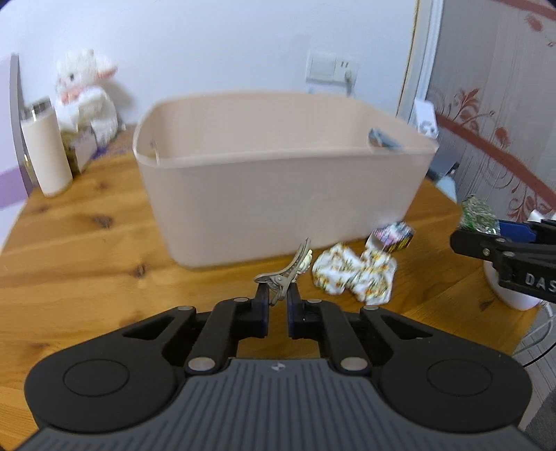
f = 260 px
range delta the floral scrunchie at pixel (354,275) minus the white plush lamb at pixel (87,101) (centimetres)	-14
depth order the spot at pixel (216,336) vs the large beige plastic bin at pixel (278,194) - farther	large beige plastic bin at pixel (278,194)
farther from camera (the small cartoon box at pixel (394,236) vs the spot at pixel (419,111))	spot at pixel (419,111)
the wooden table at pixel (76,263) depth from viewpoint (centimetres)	22
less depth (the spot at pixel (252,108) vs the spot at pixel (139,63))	spot at pixel (252,108)
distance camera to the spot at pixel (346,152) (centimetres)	17
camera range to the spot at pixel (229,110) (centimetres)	32
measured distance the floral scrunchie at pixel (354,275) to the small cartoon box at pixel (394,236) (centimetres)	8
